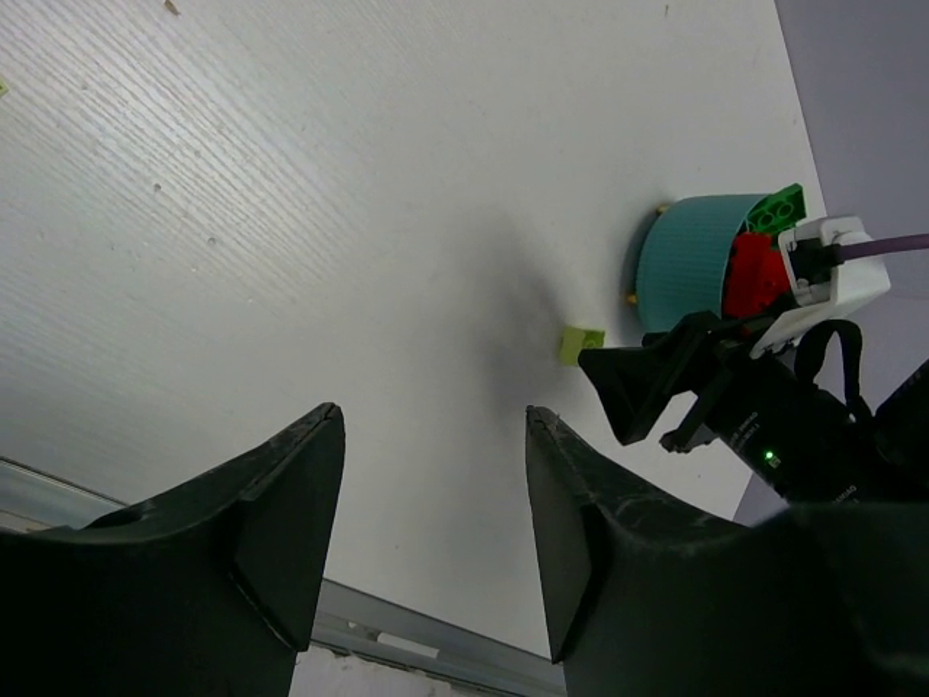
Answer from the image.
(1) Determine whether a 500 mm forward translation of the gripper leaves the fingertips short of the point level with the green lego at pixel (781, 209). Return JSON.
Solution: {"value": false}
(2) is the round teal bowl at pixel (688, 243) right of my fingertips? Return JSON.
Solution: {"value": true}
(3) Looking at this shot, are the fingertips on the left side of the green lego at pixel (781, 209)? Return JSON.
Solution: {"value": true}
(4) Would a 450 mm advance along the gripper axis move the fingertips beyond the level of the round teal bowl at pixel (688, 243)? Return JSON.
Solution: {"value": true}
